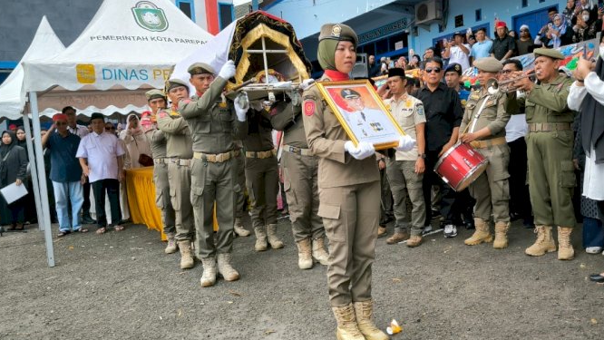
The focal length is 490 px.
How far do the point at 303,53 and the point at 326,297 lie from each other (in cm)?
321

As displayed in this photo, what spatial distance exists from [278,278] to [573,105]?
10.5 ft

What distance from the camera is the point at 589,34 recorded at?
27.6ft

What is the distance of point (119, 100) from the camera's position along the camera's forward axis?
9.97 m

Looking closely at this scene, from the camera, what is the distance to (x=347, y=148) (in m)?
3.03

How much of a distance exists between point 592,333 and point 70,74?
6.50 meters

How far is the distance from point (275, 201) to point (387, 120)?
3.08 meters

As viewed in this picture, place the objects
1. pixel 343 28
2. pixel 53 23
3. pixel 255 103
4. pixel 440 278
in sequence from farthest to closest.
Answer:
pixel 53 23 → pixel 255 103 → pixel 440 278 → pixel 343 28

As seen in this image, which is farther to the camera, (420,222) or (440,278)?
(420,222)

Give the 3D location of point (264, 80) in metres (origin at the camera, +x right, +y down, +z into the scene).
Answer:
(-0.43, -1.04, 5.70)

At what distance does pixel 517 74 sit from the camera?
4622 millimetres

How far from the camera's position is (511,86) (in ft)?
15.5

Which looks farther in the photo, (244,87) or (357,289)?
(244,87)

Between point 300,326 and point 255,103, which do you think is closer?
point 300,326

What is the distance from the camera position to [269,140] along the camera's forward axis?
6175 mm

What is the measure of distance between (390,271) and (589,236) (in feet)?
6.74

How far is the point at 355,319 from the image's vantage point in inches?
132

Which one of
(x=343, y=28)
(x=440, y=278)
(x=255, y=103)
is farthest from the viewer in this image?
(x=255, y=103)

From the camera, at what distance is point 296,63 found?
19.7 feet

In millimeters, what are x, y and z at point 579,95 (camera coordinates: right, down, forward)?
(2349, -631, 4081)

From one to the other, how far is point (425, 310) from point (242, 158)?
3.10 meters

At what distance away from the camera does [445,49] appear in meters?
11.7

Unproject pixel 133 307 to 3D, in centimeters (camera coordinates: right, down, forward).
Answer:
(-157, 129, 465)
